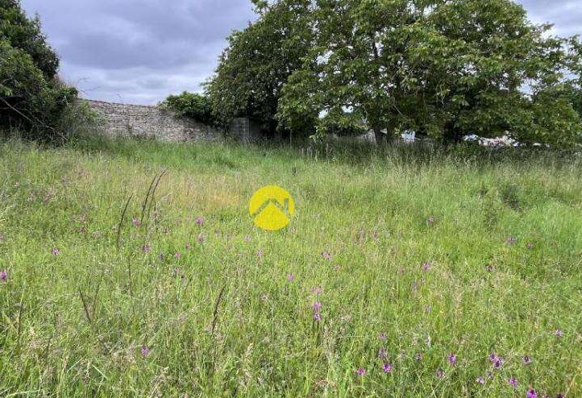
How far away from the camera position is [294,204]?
4.72 meters

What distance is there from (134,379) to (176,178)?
488cm

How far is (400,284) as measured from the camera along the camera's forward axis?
2.42 m

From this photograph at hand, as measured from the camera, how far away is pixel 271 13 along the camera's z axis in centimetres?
1318

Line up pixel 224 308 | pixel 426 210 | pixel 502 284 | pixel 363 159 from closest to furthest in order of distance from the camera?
pixel 224 308 → pixel 502 284 → pixel 426 210 → pixel 363 159

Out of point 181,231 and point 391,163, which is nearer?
point 181,231

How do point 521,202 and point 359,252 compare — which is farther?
point 521,202

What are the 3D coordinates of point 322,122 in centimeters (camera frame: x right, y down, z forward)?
(91, -243, 1063)

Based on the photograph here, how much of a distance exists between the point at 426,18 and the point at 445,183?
6.48 meters

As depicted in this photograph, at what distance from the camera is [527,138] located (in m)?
10.5

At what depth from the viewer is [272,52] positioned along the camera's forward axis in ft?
46.6

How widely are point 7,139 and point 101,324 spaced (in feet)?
29.5

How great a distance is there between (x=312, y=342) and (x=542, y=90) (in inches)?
491

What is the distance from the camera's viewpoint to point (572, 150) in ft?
35.6

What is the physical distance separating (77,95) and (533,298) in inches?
508

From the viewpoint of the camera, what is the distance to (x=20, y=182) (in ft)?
13.3

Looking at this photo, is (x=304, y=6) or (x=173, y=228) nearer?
(x=173, y=228)

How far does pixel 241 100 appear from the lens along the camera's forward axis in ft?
45.9

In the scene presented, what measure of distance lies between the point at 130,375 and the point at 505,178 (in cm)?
714

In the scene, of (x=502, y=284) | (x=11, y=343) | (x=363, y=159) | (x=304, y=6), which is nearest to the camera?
(x=11, y=343)

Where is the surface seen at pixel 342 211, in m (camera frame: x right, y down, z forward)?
(0.66, 0.18, 4.45)

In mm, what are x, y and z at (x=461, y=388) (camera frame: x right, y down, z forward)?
(765, 870, 1510)

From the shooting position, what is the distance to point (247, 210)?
4.25 m
